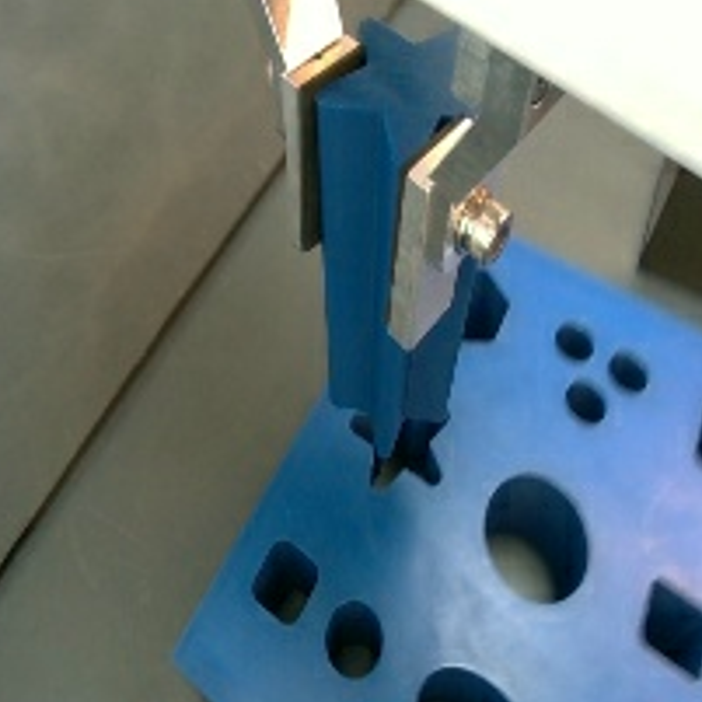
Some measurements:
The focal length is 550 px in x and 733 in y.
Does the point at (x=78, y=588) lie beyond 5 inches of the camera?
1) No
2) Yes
2
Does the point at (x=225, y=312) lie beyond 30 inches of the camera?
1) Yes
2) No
2
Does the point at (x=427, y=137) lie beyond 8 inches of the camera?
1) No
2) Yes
1
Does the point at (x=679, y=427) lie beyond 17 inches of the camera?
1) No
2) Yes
1
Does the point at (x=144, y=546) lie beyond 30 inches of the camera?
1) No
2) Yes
1
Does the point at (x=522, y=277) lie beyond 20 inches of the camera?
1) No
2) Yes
1
